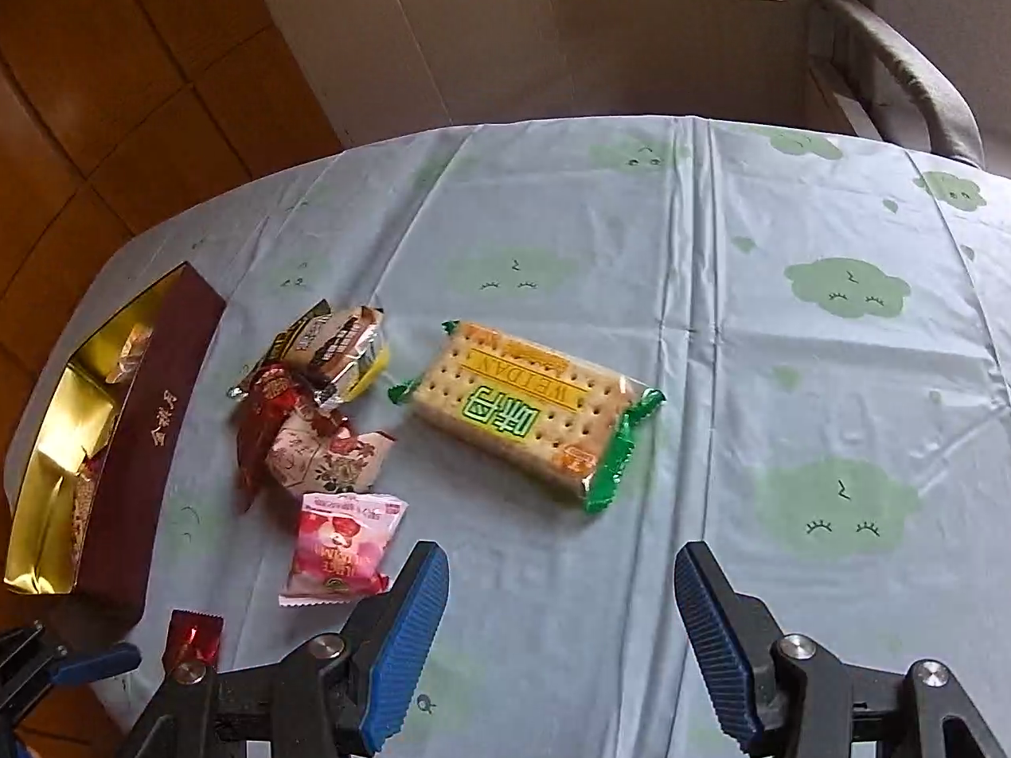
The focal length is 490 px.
Question: Would shifting the pink gummy pouch to the right, in the camera's view, reduce its clearance from the long biscuit pack?
Answer: yes

Question: Suppose the image were accidentally flipped horizontally. Would the long biscuit pack then show up to the right or left of the pink gummy pouch?
Answer: left

Question: If this image loads line by line from the bottom up, which of the long biscuit pack or the pink gummy pouch appears on screen first?
Answer: the pink gummy pouch

Question: Treating the image as a 2D array with row 0 at the bottom, is the long biscuit pack in a higher-numbered row than the pink gummy pouch?
Answer: yes

